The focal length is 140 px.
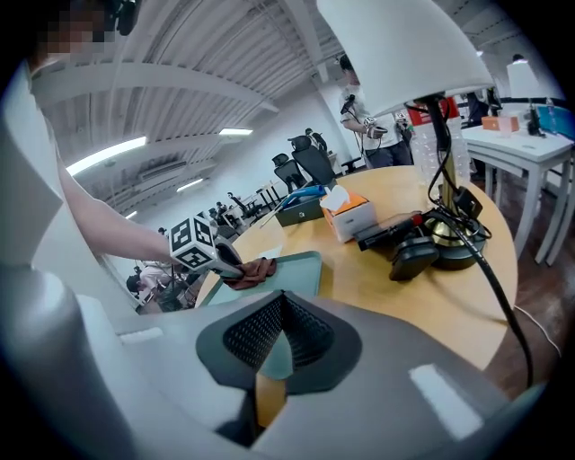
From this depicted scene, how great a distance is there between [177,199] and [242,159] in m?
2.776

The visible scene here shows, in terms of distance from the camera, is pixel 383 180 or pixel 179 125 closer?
pixel 383 180

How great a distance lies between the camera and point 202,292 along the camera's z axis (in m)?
0.425

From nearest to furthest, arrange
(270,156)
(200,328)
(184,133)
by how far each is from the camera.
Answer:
(200,328) → (184,133) → (270,156)

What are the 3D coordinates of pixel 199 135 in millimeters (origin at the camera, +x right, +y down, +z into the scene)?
(-2260, -2391, 2818)

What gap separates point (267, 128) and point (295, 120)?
0.870 meters

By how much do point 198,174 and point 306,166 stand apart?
5.203 m

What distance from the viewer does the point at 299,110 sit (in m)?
3.114

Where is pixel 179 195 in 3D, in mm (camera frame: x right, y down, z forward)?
(-3990, -1159, 4254)

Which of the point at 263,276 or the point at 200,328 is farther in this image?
the point at 263,276

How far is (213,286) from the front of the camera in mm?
423

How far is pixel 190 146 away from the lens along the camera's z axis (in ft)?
8.875

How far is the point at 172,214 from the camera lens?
154.45 inches

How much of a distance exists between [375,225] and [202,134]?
4318mm

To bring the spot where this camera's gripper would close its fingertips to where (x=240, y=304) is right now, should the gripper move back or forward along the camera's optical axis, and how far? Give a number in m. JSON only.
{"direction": "back", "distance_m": 0.026}

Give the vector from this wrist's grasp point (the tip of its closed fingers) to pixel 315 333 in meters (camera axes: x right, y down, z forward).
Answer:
(0.025, 0.011, -0.039)

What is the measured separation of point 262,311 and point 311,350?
0.042m

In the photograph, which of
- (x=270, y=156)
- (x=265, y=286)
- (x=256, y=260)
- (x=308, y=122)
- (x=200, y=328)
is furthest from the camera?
(x=270, y=156)

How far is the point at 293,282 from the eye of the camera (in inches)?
10.66

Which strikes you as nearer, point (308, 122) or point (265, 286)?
point (265, 286)

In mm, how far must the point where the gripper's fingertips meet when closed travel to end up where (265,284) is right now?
223

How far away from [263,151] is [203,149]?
190.8 cm

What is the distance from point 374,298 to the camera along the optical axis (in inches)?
6.31

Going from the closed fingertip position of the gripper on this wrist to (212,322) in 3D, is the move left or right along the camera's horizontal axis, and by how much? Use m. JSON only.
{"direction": "left", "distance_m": 0.032}

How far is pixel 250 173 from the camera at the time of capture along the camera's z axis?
4330 millimetres

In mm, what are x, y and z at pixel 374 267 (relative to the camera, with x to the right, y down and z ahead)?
(149, 69, 202)

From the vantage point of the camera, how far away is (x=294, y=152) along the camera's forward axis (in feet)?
3.967
